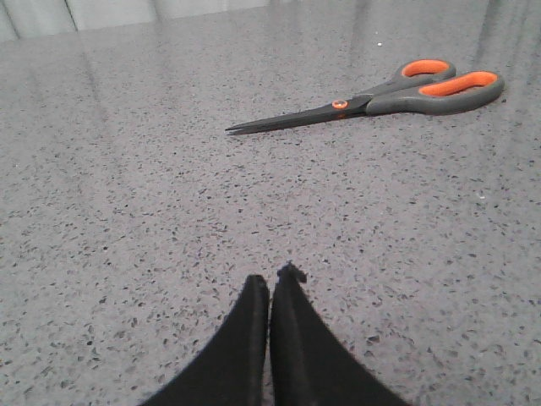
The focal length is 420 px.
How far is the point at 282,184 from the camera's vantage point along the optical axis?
0.761 ft

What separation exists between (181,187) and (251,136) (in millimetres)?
67

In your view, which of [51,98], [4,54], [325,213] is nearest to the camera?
[325,213]

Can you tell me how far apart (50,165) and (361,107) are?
0.686ft

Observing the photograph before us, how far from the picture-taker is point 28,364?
0.500 ft

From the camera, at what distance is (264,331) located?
84 mm

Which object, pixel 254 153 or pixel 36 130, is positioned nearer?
pixel 254 153

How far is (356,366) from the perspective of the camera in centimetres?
7.2

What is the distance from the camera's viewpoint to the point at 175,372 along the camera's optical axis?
0.146 m

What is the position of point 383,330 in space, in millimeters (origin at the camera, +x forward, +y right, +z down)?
(153, 41, 53)

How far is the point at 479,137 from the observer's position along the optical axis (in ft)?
0.842

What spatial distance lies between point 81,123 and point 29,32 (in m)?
0.306

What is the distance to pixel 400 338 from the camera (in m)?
0.150

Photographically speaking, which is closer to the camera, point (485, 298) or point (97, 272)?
point (485, 298)

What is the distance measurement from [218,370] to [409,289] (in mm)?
117

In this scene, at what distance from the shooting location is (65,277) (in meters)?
0.187

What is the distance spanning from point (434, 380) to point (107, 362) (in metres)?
0.113

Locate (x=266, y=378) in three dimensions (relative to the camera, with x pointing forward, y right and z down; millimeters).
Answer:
(95, -1, 43)

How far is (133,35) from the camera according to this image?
50.9 centimetres

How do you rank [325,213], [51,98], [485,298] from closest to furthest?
1. [485,298]
2. [325,213]
3. [51,98]

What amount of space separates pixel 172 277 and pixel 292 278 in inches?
3.52

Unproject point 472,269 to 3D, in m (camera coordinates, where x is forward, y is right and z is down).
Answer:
(0.172, 0.083, 0.034)
